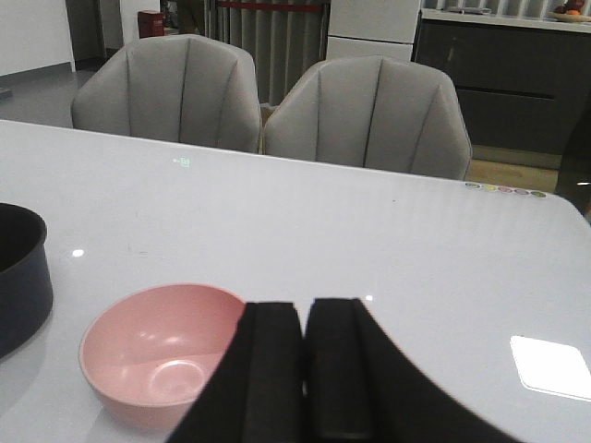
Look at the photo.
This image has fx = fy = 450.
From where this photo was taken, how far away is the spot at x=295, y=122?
About 110.7cm.
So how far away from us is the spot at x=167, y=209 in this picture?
About 67.4cm.
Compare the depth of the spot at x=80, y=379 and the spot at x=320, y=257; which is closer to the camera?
The spot at x=80, y=379.
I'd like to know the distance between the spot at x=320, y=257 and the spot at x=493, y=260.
About 23.1cm.
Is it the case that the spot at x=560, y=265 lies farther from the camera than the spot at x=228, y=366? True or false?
True.
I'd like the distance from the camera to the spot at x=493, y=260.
About 60.5cm.
